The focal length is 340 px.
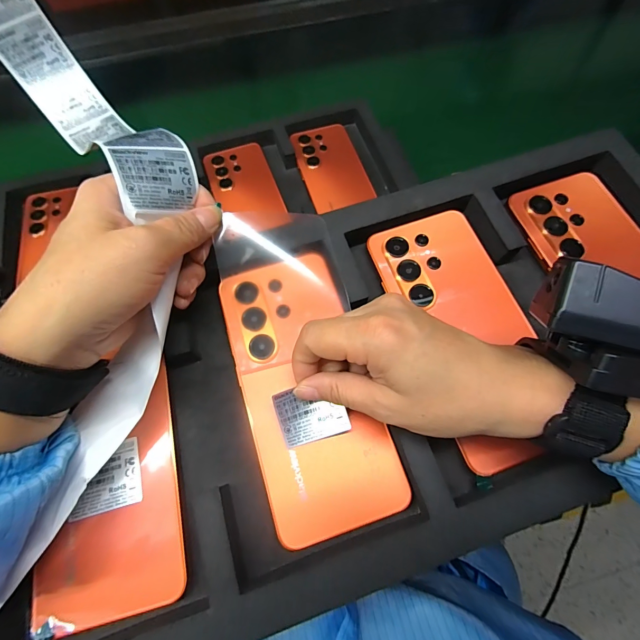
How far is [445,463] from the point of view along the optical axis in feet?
0.678

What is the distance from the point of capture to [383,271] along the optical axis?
241 millimetres

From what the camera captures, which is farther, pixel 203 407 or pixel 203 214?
pixel 203 407

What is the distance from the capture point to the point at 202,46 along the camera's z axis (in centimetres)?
61.1

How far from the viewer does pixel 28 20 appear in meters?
0.247

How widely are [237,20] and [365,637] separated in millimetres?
885

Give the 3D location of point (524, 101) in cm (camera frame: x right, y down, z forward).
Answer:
(91.8, -98.2, 154.1)

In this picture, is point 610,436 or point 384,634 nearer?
point 610,436

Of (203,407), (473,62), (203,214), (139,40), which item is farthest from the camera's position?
(473,62)

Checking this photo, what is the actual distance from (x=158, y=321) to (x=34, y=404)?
0.061m

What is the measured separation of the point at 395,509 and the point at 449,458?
1.79 inches

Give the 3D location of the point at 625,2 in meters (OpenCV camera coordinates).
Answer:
(1.054, -1.094, 1.185)

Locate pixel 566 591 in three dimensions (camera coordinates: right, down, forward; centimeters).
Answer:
(64.7, 71.0, 90.0)

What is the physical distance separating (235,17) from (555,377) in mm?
809

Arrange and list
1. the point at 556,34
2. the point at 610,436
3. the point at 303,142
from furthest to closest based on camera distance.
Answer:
the point at 556,34 → the point at 303,142 → the point at 610,436

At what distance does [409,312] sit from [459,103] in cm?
191.7

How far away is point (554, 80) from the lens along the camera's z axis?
1.435m

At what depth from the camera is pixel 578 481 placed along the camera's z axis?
18.1 centimetres

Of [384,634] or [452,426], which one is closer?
[452,426]

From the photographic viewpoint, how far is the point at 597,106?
4.557 feet

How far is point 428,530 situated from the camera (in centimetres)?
17.5

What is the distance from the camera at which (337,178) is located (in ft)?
1.419

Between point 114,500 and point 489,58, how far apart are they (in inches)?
77.67
